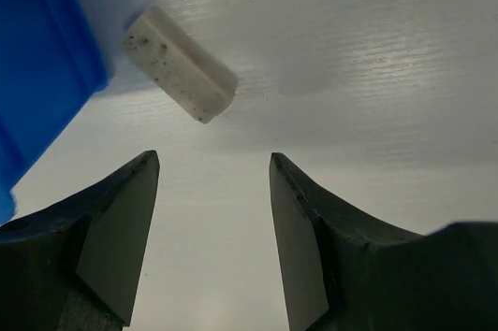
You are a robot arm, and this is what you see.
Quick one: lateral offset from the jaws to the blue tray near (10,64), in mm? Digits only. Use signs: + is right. -62
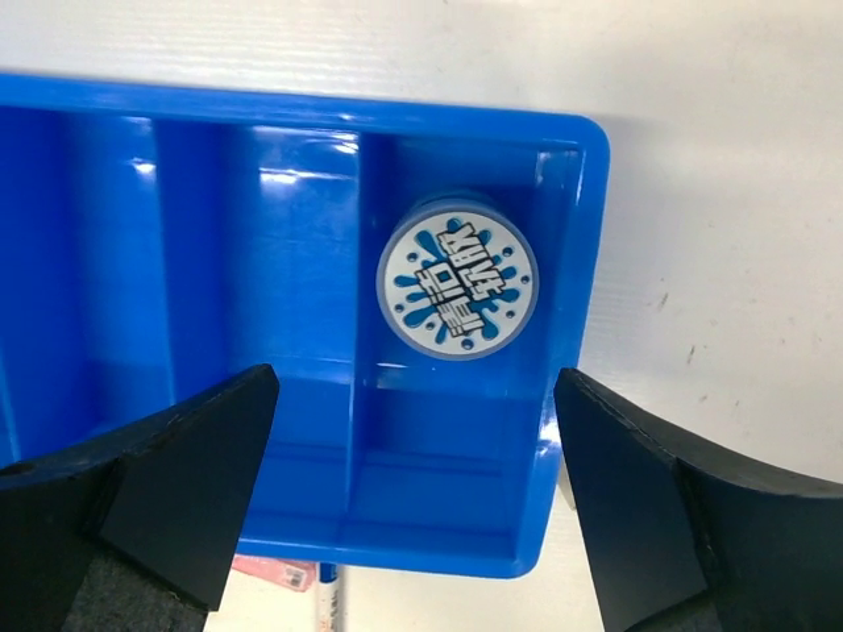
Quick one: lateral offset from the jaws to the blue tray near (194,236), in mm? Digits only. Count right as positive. -106
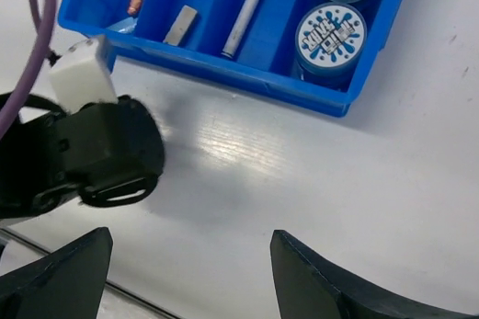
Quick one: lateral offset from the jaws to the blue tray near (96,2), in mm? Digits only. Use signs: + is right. -131
